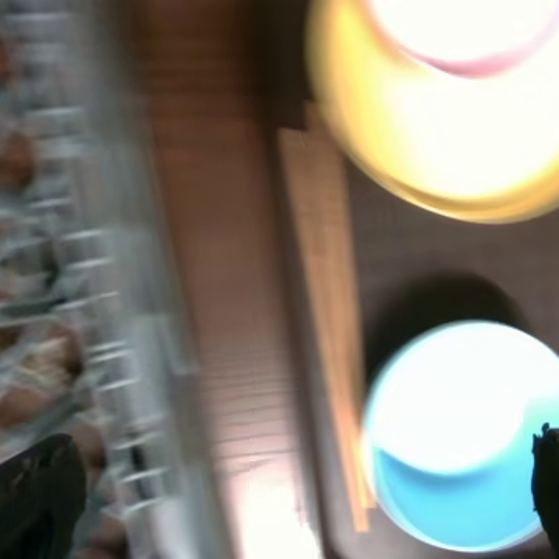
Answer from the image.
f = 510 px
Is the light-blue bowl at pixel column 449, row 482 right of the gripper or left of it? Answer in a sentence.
Aligning the TCP with the light-blue bowl requires a shift to the right.
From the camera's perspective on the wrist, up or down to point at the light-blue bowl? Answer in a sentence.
To be aimed dead at the light-blue bowl, I should move in my camera view down.
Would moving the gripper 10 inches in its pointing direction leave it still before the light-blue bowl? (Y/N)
N
